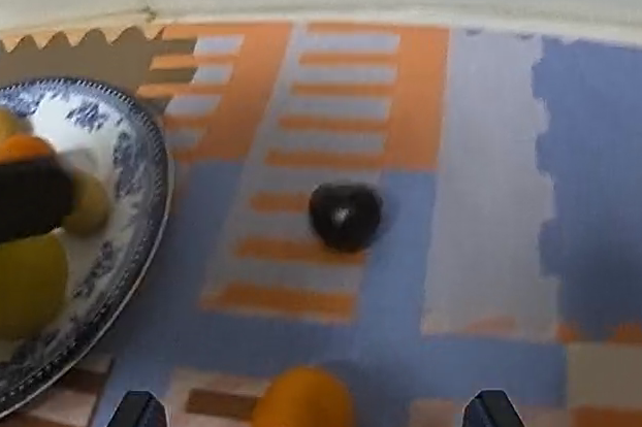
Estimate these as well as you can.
Where would you grab the yellow fruit near 8,297, its left or right side, to pull it in toward the middle of the image? Answer: Right.
If pixels are streamed from the bottom row upward, does the yellow fruit near 8,297 arrive after the orange fruit near 301,418? Answer: Yes.
Moving rightward in the image from the dark fruit near 347,214, is the gripper heading away from or toward the yellow fruit near 8,297? Answer: Away from.
